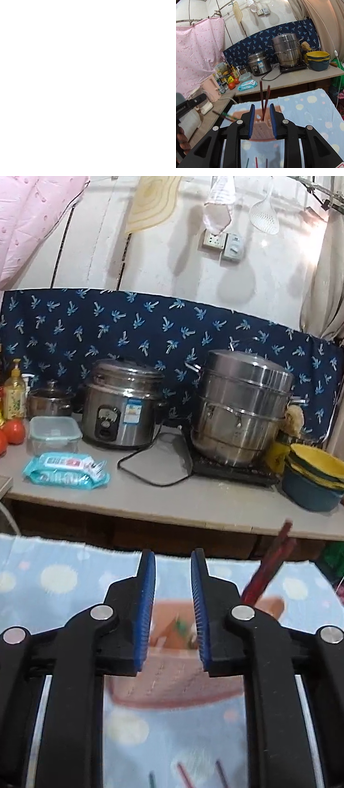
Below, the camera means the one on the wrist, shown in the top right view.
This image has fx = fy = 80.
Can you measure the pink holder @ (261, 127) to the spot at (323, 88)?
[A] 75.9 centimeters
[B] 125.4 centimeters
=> [A]
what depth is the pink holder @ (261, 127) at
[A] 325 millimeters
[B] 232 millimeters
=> [B]
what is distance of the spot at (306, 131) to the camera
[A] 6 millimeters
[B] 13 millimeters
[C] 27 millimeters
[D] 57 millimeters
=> [D]
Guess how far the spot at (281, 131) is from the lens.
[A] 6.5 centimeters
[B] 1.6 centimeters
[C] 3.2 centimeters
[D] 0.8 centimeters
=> [A]
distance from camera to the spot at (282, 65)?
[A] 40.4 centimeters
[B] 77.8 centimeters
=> [B]
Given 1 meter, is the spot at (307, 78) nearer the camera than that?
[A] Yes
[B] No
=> [A]
